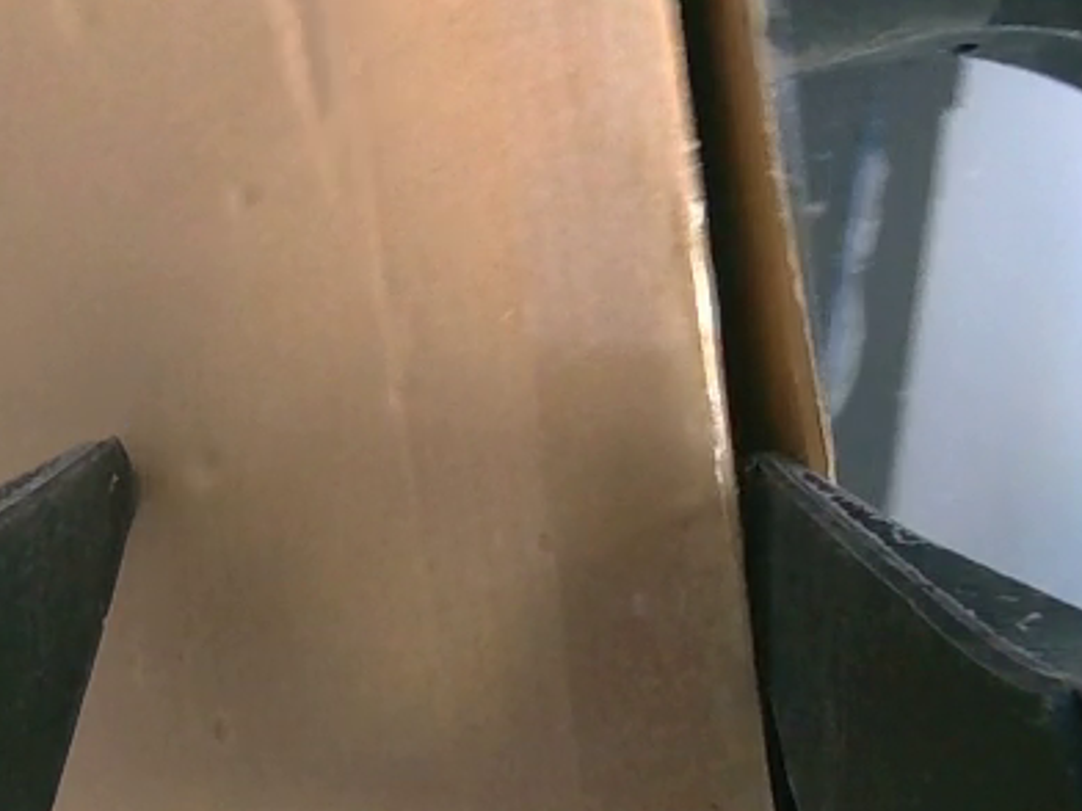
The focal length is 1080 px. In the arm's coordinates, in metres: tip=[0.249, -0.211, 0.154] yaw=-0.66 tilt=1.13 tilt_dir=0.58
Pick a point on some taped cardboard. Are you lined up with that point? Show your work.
Taped cardboard: at (166, 64)
Going straight down, the gripper lands at: (431, 474)
Gap right in the image ≈ -0.037 m
Gap up in the image ≈ 0.055 m
Image right, in the arm's axes = (cos(yaw), sin(yaw)) = (cos(-0.66), sin(-0.66)) = (0.790, -0.613)
Image up, in the arm's axes = (-sin(yaw), cos(yaw)) = (0.613, 0.790)
Move = gap right × image right + gap up × image up = -0.037 × (0.790, -0.613) + 0.055 × (0.613, 0.790) = (0.004, 0.066) m
New position = tip + move = (0.249, -0.211) + (0.004, 0.066) = (0.253, -0.145) m
Distance to move = √(0.004² + 0.066²) = 0.066 m
Lined up (within 0.02 m)? 0.066 ≥ 0.02, so no
